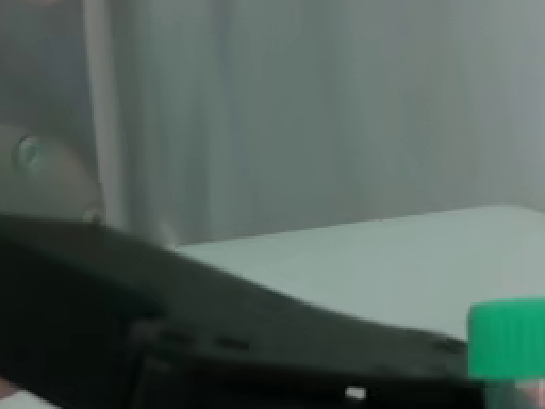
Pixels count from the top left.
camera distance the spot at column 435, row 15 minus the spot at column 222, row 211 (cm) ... -42.0
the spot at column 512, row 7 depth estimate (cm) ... 76.9
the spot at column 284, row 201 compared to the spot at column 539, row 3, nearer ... spot at column 539, row 3
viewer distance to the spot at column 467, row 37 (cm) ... 81.8
